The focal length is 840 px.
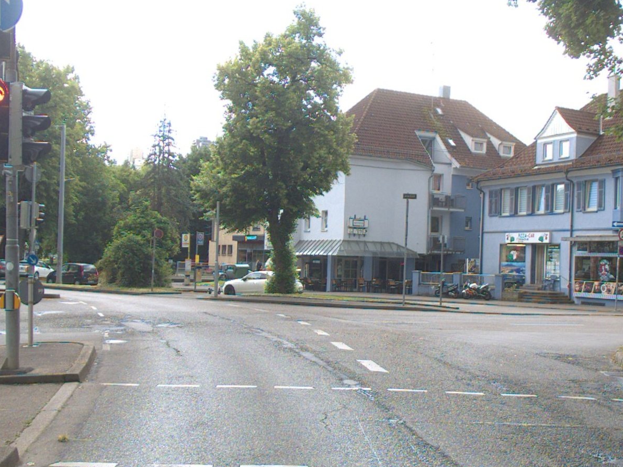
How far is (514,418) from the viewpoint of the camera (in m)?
8.57

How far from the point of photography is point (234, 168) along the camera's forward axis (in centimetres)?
3519

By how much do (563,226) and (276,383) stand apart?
40251mm

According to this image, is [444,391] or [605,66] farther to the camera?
[605,66]

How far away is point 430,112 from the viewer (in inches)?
2532

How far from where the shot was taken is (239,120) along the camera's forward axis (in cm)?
3549

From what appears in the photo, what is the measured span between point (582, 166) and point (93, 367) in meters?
39.0

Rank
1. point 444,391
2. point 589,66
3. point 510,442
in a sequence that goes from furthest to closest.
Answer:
point 589,66 > point 444,391 > point 510,442

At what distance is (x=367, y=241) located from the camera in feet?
187

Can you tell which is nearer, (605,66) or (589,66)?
(605,66)

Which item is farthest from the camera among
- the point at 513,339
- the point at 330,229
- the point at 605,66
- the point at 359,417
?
the point at 330,229

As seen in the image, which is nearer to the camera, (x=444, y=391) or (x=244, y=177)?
(x=444, y=391)

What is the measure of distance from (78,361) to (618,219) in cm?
3485

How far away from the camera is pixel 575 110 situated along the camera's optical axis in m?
49.8

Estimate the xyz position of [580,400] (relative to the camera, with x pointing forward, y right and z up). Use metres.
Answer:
(10.01, 3.24, -1.91)

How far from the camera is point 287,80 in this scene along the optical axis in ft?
118

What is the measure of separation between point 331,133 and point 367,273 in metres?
24.4

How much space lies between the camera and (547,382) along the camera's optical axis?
456 inches

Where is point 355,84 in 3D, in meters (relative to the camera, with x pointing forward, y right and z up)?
(39.22, 2.08, 6.57)

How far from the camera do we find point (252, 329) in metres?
19.6

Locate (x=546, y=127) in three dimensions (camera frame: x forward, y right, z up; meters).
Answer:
(50.05, 14.02, 5.99)

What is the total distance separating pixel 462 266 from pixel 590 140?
52.1 ft

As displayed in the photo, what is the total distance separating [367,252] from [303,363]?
4461 centimetres
